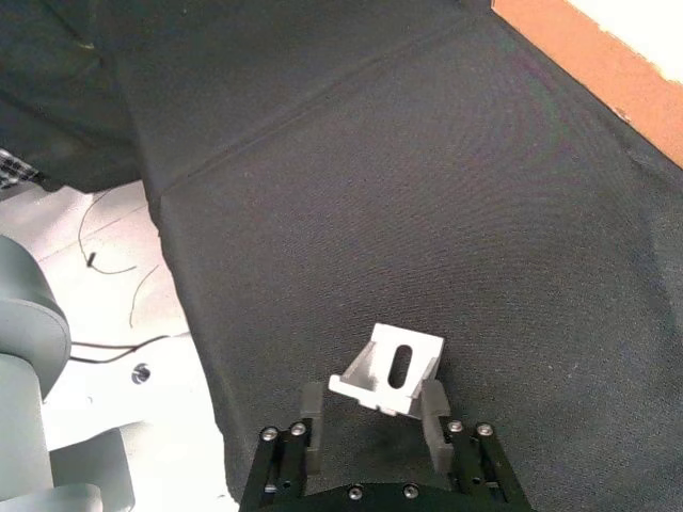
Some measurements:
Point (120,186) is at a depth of 127.4 centimeters.
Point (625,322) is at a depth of 19.9 centimeters.
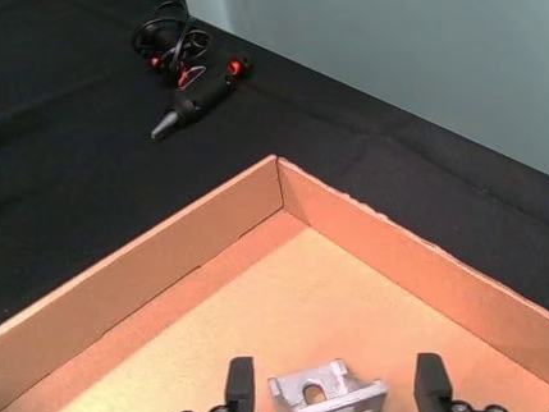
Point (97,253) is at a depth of 31.2 centimeters.
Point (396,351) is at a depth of 23.8 centimeters.
